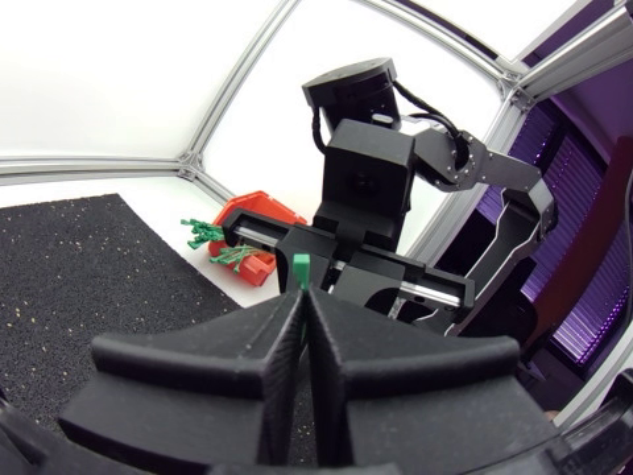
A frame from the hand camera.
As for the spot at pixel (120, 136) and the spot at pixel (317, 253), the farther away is the spot at pixel (120, 136).
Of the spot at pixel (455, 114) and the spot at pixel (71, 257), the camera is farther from the spot at pixel (455, 114).
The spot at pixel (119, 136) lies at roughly 0.564 metres from the camera.
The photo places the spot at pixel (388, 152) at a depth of 0.138 metres.
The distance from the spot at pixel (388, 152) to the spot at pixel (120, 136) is 0.682 metres.
